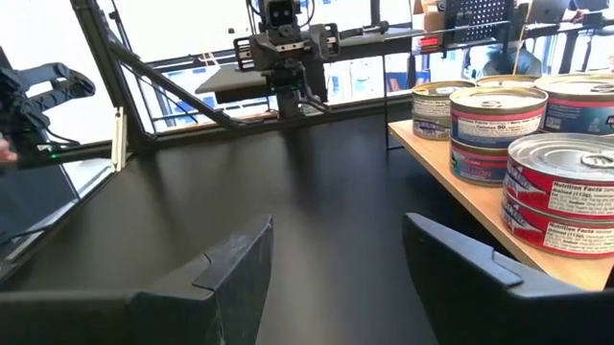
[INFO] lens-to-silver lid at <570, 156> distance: 22.8 cm.
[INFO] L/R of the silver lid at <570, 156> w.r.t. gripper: Right.
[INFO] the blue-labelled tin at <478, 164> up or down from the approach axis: Down.
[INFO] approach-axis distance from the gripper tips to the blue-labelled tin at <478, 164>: 20.2 cm.
